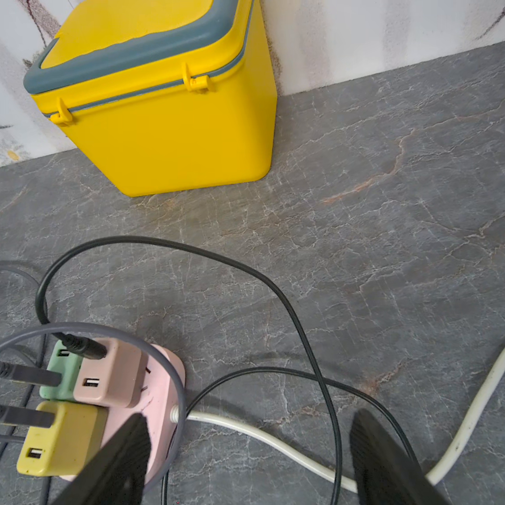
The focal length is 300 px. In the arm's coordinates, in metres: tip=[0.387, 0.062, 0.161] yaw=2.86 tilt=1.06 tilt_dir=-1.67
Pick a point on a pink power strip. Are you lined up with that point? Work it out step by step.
Pink power strip: at (157, 401)
Where the gripper would land if it went straight down: (308, 453)
Offset right in the image ≈ -0.107 m
Offset up in the image ≈ 0.031 m
Image right, in the arm's axes = (cos(yaw), sin(yaw)) = (cos(2.86), sin(2.86)) = (-0.961, 0.278)
Image up, in the arm's axes = (-sin(yaw), cos(yaw)) = (-0.278, -0.961)
Move = offset right × image right + offset up × image up = -0.107 × (-0.961, 0.278) + 0.031 × (-0.278, -0.961) = (0.094, -0.060) m
New position = tip + move = (0.387, 0.062) + (0.094, -0.060) = (0.481, 0.002) m
Length of the move = √(0.094² + (-0.060)²) = 0.112 m
Lined up (within 0.02 m)? 0.112 ≥ 0.02, so no
